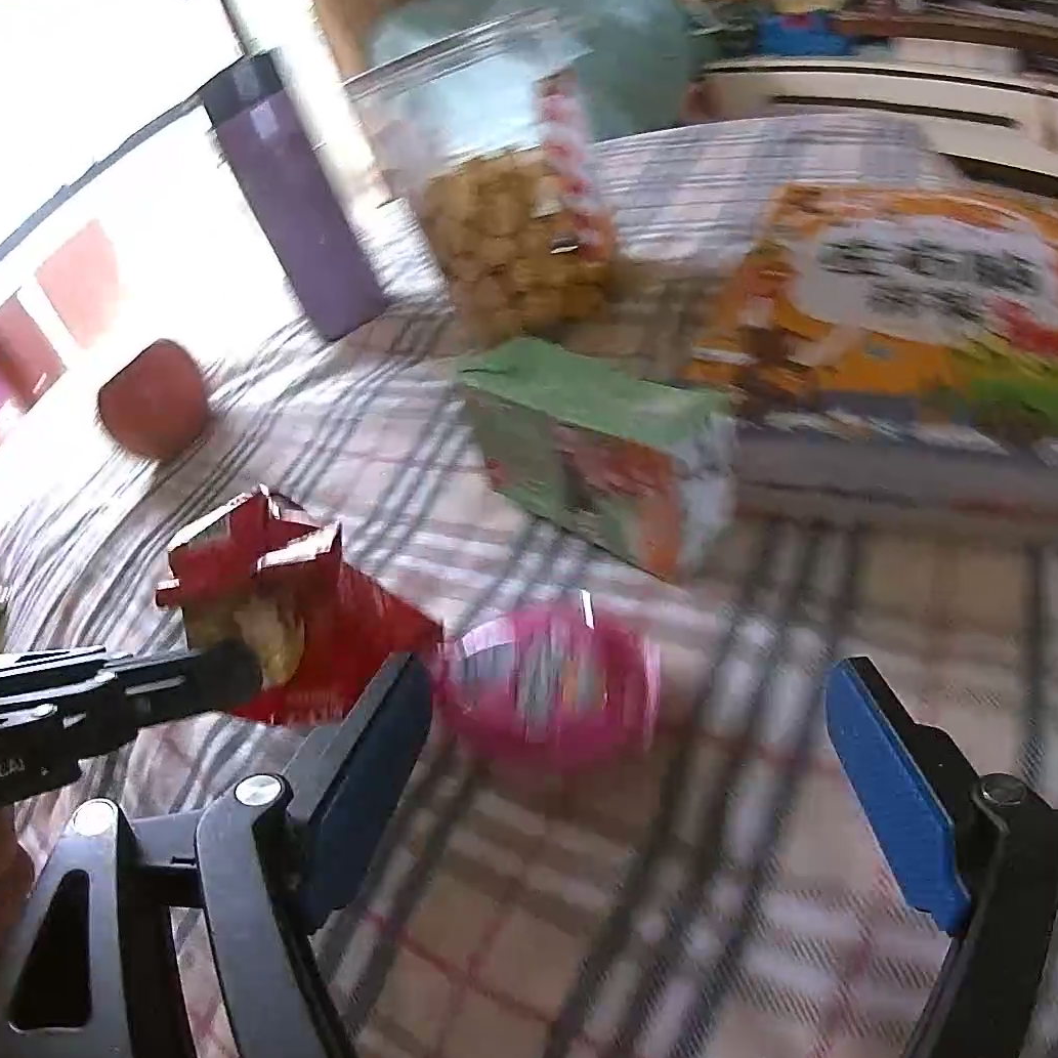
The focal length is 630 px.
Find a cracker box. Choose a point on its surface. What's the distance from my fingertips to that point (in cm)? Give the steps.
Where the fingertips would meet: at (627, 668), depth ≈ 12.9 cm
Cracker box: at (624, 460), depth ≈ 15.9 cm
Ahead = object depth − fingertip depth = 15.9 − 12.9 = 3.0 cm
Right of the fingertips ≈ -0.1 cm
Down from the fingertips ≈ -4.5 cm
Distance = √(ahead² + right² + down²) = √(3.0² + (-0.1)² + (-4.5)²) = 5.4 cm
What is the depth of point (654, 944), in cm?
10.8
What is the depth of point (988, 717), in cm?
11.6
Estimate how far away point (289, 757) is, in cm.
16.4
